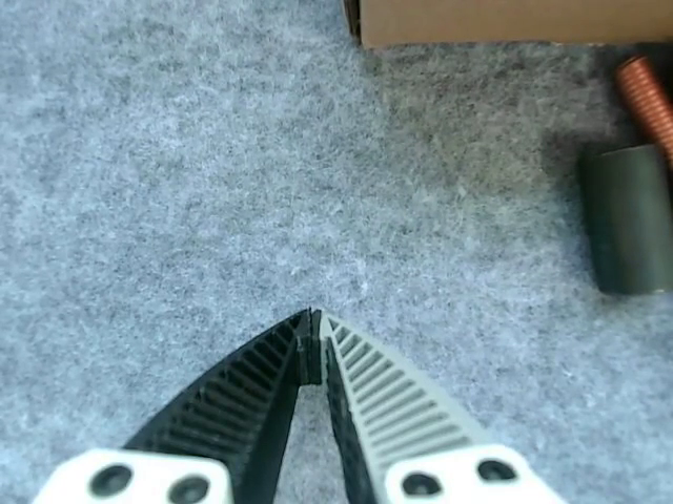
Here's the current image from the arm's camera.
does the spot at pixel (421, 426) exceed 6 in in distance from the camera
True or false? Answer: false
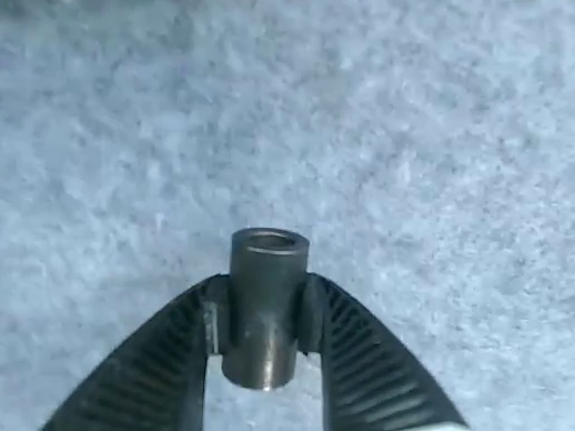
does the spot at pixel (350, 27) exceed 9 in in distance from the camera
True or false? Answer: false
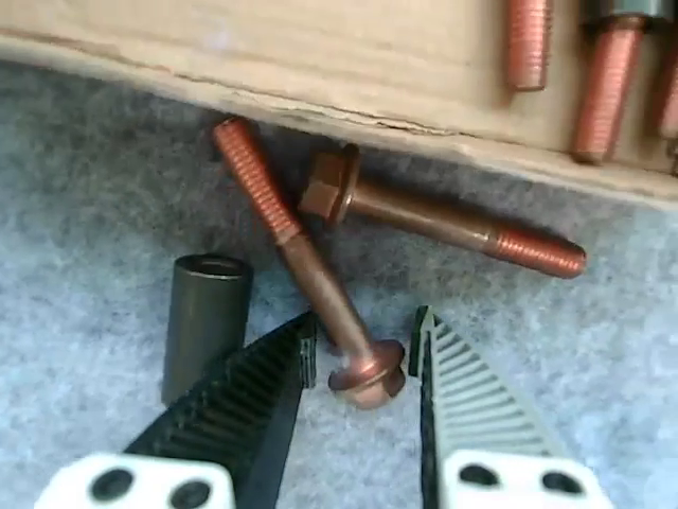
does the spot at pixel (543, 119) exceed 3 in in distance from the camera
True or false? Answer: true
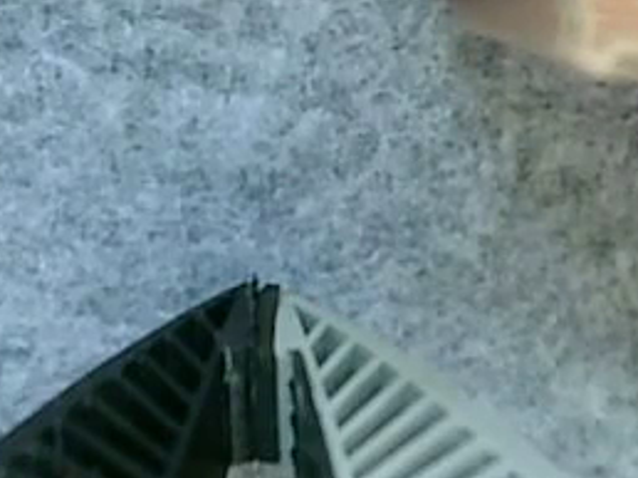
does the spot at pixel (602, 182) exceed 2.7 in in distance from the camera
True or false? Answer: true
